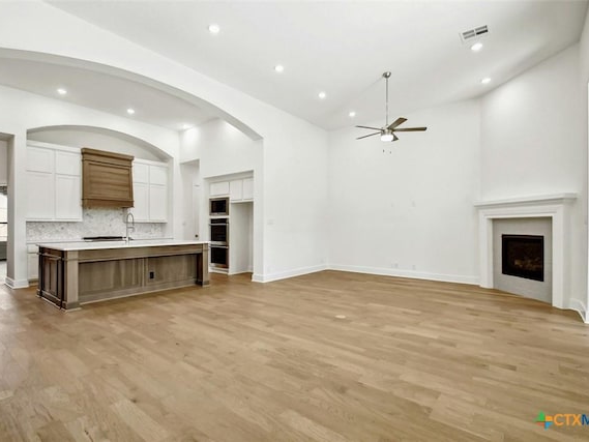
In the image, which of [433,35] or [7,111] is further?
[7,111]

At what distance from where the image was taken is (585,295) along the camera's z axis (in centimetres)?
383

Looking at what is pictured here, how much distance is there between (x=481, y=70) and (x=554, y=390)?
15.4ft

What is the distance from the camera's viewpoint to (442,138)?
6.35m

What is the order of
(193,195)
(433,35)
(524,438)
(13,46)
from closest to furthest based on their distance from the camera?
1. (524,438)
2. (13,46)
3. (433,35)
4. (193,195)

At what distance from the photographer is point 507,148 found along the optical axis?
528 cm

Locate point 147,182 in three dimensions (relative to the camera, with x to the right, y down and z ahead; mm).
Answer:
(-3957, -1032, 8131)

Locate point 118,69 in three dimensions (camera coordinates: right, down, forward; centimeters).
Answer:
(-242, -208, 415)

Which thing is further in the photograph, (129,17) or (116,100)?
(116,100)

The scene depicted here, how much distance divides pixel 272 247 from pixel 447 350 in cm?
419

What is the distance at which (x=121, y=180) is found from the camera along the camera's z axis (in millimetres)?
7418

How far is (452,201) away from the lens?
6.20 metres

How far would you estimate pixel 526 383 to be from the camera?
2.21m

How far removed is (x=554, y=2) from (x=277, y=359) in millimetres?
4787

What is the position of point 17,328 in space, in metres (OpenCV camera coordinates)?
(-3.10, 1.20, 3.36)

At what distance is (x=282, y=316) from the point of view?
153 inches

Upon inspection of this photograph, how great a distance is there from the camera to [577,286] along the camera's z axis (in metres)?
4.17

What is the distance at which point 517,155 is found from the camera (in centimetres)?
512

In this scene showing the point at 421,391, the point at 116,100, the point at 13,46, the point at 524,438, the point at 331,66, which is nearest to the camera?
the point at 524,438

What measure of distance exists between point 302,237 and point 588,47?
553 centimetres

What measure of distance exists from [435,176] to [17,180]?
8.30 m

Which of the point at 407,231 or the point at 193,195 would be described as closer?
the point at 407,231

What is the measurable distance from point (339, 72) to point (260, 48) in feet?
4.64
